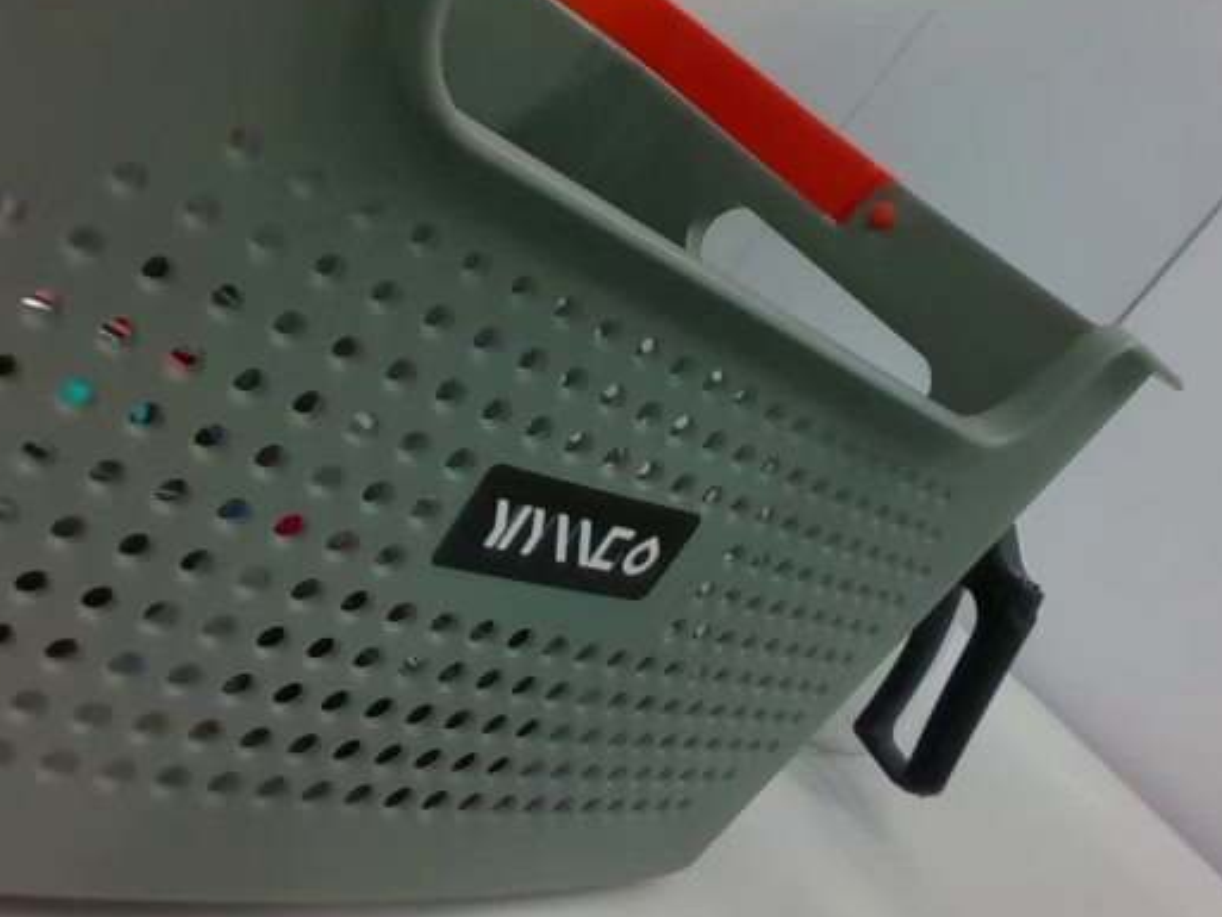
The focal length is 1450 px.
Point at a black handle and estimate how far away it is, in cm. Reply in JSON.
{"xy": [1008, 601], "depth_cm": 52.8}
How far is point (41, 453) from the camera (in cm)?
19.1
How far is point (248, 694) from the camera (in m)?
0.239
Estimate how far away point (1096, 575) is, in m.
0.936
